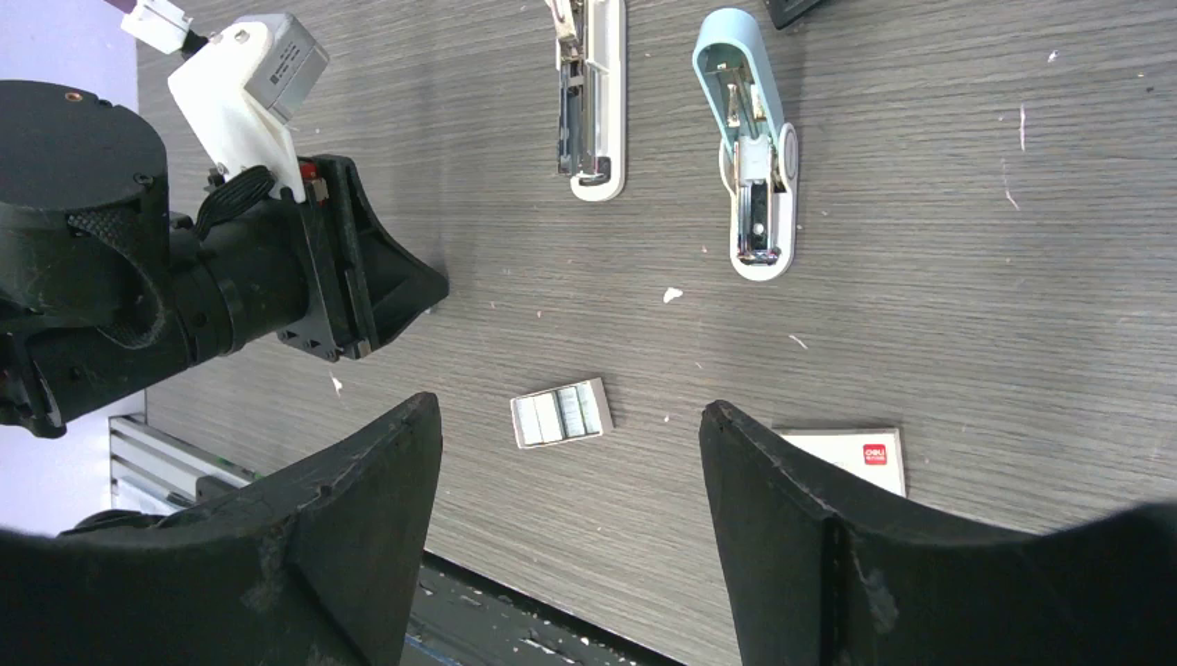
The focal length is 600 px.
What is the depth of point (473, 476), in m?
0.381
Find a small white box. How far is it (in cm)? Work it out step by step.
Position in the image: (557, 415)
Edges: (554, 389), (566, 440)
Span in the image = √((566 − 554)² + (440 − 389)²) = 52 px
Real span ≈ 2.9 cm
Depth = focal length × real span ÷ span in the image = 600 × 2.9 ÷ 52 = 33.5 cm
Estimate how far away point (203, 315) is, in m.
0.242
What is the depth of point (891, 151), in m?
0.243
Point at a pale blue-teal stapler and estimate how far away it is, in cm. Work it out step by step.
Position in the image: (758, 146)
Edges: (719, 149), (795, 134)
Span in the image = √((795 − 719)² + (149 − 134)²) = 77 px
Real span ≈ 3.1 cm
Depth = focal length × real span ÷ span in the image = 600 × 3.1 ÷ 77 = 24.2 cm
